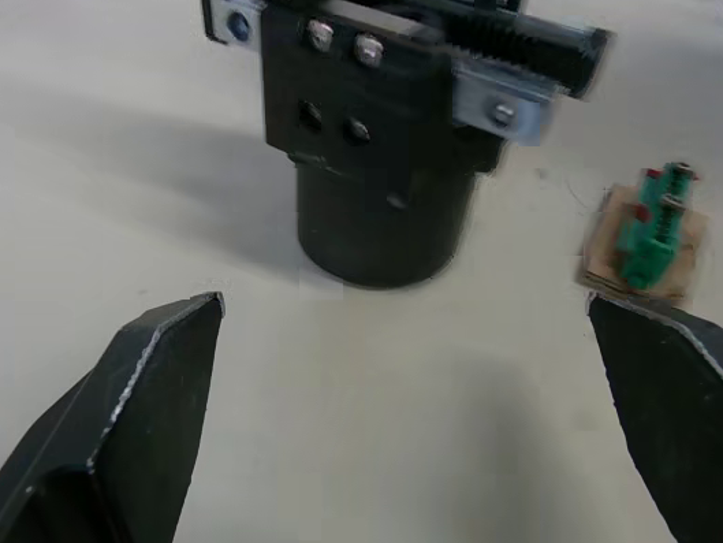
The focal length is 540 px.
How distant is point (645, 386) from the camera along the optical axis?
0.081 meters

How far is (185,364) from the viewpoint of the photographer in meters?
0.080

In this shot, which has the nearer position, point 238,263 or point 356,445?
point 356,445

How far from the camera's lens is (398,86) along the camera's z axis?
0.310 feet

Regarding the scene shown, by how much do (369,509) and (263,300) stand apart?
0.055m

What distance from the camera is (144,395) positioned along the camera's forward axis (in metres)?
0.067

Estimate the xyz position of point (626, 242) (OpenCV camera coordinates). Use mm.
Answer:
(72, -8, 146)

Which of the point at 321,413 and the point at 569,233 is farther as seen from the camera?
the point at 569,233

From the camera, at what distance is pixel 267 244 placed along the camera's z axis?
0.145 metres

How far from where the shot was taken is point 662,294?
0.142 m

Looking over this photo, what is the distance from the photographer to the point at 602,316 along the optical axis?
0.095 m

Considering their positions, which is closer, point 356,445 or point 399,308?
point 356,445

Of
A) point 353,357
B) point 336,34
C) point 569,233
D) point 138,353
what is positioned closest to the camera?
point 138,353

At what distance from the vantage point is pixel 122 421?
0.203 ft

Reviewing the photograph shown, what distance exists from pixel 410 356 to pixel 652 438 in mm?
54

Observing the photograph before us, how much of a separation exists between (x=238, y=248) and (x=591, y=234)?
4.04 inches

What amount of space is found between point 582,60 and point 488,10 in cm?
2.4

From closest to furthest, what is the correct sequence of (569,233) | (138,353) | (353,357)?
1. (138,353)
2. (353,357)
3. (569,233)

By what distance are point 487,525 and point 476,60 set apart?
84 mm

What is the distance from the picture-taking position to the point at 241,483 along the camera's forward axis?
0.097 metres

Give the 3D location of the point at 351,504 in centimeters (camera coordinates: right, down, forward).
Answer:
(-0.2, 4.2, 9.8)

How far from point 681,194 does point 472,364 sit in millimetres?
83

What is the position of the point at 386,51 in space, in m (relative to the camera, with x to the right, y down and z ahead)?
(0.004, -0.038, 0.093)
